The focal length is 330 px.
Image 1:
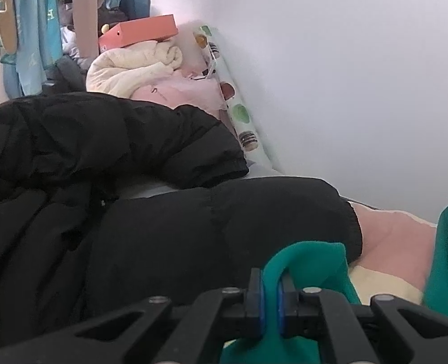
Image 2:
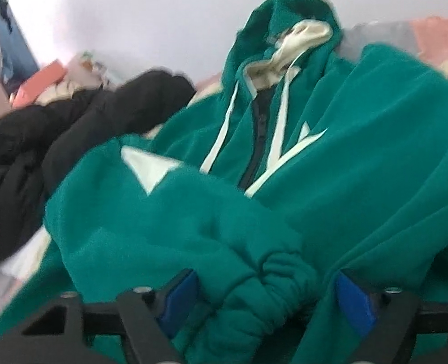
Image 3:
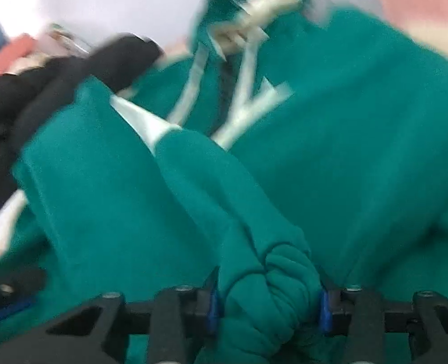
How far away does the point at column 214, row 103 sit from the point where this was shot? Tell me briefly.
Looks like 0.370 meters.
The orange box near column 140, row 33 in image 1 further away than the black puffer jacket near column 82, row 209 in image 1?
Yep
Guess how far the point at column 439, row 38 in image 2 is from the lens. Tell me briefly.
0.388 meters.
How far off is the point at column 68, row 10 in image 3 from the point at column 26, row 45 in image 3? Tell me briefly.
Looks like 0.333 meters.
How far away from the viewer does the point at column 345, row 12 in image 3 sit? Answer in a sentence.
I'd estimate 0.306 meters.
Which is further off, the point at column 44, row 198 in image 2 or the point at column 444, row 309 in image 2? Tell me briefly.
Looks like the point at column 44, row 198 in image 2.
